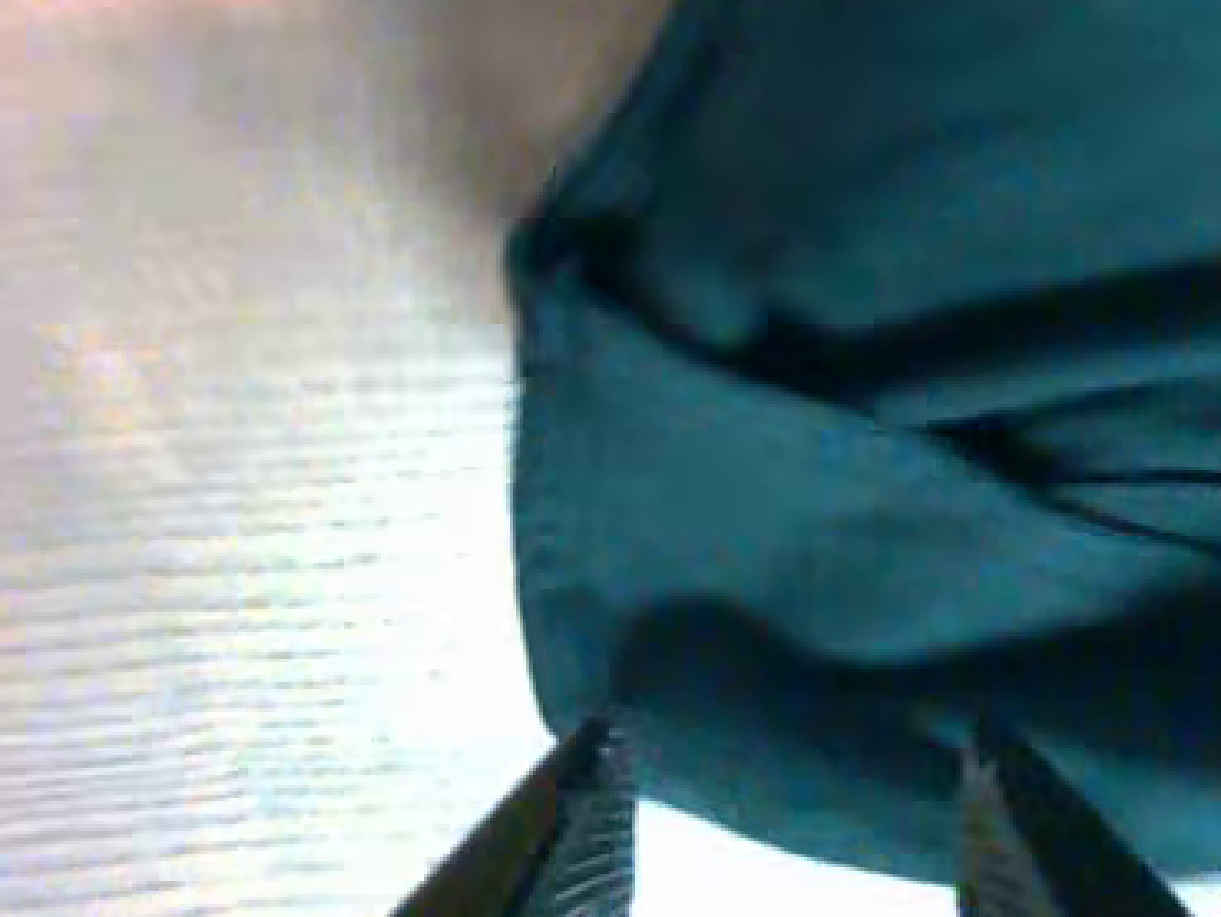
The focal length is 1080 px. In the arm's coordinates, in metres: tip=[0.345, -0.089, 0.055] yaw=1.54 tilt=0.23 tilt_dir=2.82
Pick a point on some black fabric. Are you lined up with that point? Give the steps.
Black fabric: pixel (1169, 253)
Where the gripper would land: (740, 521)
Gap right in the image ≈ 0.060 m
Gap up in the image ≈ 0.039 m
Image right, in the arm's axes = (cos(yaw), sin(yaw)) = (cos(1.54), sin(1.54)) = (0.031, 1.000)
Image up, in the arm's axes = (-sin(yaw), cos(yaw)) = (-1.000, 0.031)
Move = gap right * image right + gap up * image up = 0.060 * (0.031, 1.000) + 0.039 * (-1.000, 0.031) = (-0.037, 0.061) m
Target = tip + move = (0.345, -0.089) + (-0.037, 0.061) = (0.308, -0.028) m
Distance to move = sqrt((-0.037)^2 + 0.061^2) = 0.071 m
Lined up (within 0.02 m)? 0.071 >= 0.02, so no
